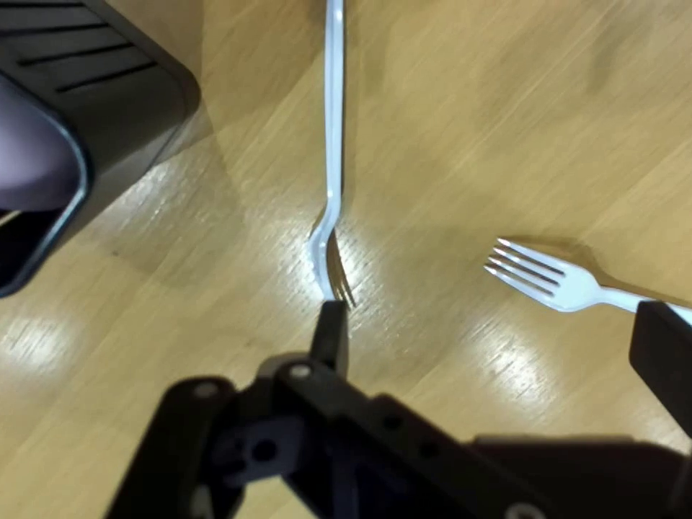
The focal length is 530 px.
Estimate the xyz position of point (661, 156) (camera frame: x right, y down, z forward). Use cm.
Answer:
(14.7, -4.8, 23.6)

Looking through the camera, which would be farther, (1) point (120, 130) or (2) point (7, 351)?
(2) point (7, 351)

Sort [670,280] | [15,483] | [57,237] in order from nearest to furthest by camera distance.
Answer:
[57,237], [670,280], [15,483]

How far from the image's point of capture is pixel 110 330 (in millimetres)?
292

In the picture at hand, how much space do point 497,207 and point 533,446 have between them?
0.174m

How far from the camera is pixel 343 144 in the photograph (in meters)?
0.241

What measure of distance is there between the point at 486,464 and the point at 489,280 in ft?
0.659

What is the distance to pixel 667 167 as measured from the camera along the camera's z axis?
0.238 m

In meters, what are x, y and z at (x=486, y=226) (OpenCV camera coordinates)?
(0.070, -0.016, 0.256)

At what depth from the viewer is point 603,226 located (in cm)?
25.3

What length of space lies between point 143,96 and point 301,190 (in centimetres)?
8.7

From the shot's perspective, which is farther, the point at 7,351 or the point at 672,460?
the point at 7,351

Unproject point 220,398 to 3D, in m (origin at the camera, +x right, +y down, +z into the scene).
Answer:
(-0.025, 0.027, 0.107)

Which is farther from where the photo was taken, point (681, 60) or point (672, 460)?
point (681, 60)

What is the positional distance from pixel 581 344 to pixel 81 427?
0.292 m

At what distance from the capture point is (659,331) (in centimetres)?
13.6

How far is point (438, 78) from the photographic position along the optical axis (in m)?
0.226

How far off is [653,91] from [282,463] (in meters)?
0.218

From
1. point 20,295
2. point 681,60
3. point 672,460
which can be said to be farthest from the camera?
point 20,295

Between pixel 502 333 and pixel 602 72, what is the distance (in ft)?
0.456

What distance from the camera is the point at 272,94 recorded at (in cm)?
23.3

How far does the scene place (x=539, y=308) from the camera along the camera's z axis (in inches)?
10.85

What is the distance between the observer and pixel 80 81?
15.5 centimetres
